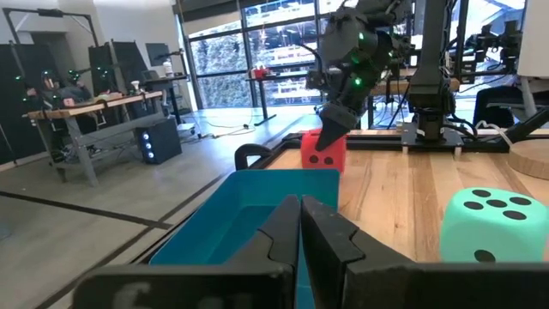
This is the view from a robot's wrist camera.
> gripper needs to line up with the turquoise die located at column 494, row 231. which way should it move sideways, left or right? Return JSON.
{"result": "right"}
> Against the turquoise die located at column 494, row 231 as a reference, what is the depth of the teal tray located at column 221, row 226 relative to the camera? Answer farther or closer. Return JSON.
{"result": "farther"}
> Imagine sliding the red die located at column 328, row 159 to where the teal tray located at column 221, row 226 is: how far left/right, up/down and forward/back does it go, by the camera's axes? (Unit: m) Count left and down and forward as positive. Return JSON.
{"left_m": 0.184, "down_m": 0.103, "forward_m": -0.095}
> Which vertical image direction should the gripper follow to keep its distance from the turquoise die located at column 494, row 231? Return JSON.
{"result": "up"}
